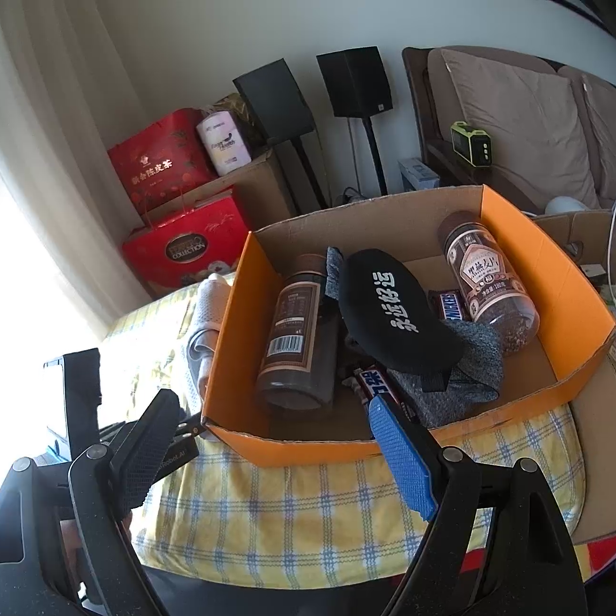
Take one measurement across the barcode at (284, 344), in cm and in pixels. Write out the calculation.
True size ~ 2.8 cm
Edge pixels: (269, 346), (303, 343)
Apparent size = sqrt((303 - 269)**2 + (346 - 343)**2) = 34 px
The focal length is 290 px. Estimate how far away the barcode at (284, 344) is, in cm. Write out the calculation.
Distance = focal length * true size / apparent size = 290 * 2.8 / 34 = 23.9 cm
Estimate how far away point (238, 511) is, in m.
0.199
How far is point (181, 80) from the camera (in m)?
0.705
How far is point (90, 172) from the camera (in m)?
0.550
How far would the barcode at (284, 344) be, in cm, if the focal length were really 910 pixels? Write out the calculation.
Distance = focal length * true size / apparent size = 910 * 2.8 / 34 = 74.9 cm
